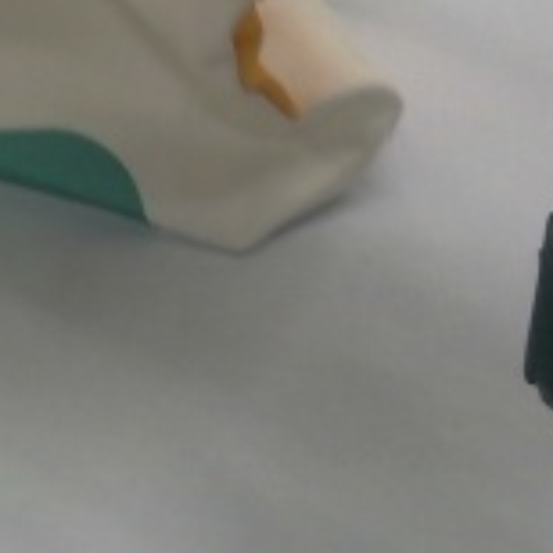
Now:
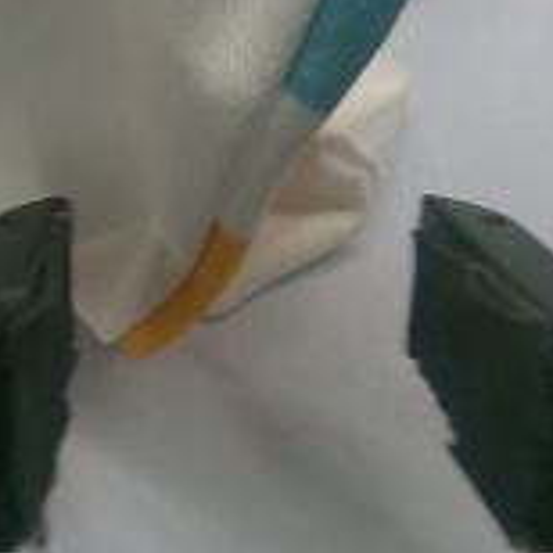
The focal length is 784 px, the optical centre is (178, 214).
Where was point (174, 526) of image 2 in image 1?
[221, 403]
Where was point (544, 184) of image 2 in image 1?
[490, 140]
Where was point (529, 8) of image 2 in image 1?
[472, 6]
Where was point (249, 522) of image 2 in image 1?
[279, 397]
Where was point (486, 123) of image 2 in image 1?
[442, 96]
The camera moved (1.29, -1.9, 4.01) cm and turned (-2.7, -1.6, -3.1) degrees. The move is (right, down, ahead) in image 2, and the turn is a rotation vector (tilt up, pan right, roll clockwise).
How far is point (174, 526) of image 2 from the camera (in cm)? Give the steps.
In image 1: (221, 403)
Lens distortion: small
Without the rotation = (221, 403) rotated by (2.7, 1.6, 3.1) degrees = (233, 367)
Parallax in y = 367 - 526 = -159 px
Pixels from centre = 367 - 214 = 153 px
Depth = (focal length * move down - pixels from centre * move ahead) / parallax = (784 * (-1.9) - 153 * 4.01) / (-159) = (-1489.6 - 613.53) / (-159) = -2103.13 / (-159) = 13.2 cm
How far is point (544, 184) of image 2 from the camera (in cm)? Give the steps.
In image 1: (490, 140)
Lens distortion: small
Without the rotation = (490, 140) rotated by (2.7, 1.6, 3.1) degrees = (522, 119)
Parallax in y = 119 - 184 = -65 px
Pixels from centre = 119 - 214 = -95 px
Depth = (focal length * move down - pixels from centre * move ahead) / parallax = (784 * (-1.9) - (-95) * 4.01) / (-65) = (-1489.6 - (-380.95)) / (-65) = -1108.65 / (-65) = 17.1 cm
